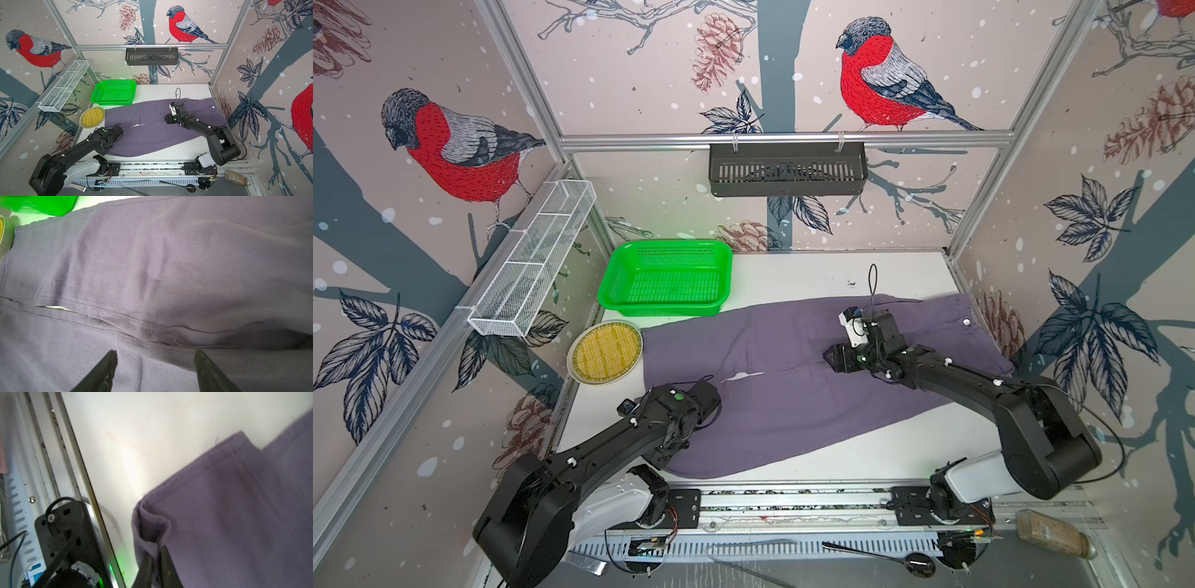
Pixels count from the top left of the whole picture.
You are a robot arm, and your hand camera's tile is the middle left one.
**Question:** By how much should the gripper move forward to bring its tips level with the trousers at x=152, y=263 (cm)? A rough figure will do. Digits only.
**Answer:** 11

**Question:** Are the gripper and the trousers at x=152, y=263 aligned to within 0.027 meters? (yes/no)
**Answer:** No.

